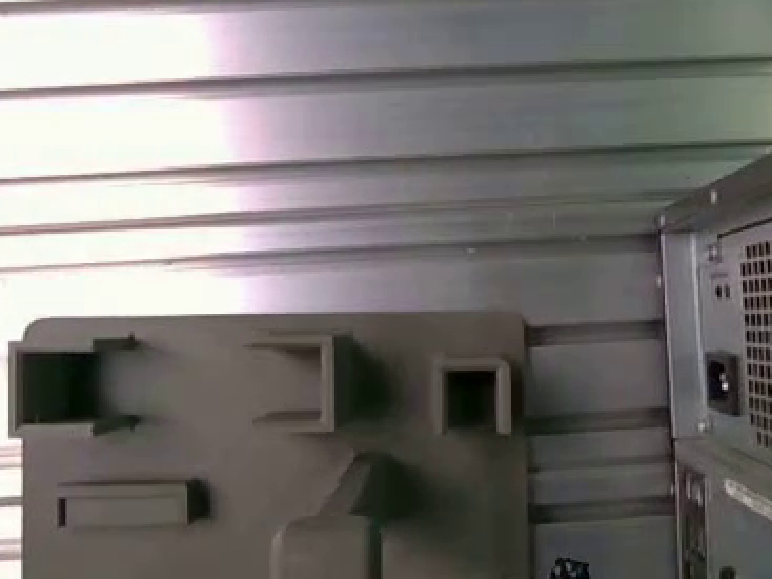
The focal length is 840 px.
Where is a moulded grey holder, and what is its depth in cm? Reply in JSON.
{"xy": [312, 573], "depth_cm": 22.4}
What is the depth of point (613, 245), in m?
0.38
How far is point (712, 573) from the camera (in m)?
0.32
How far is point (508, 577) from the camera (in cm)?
36.4
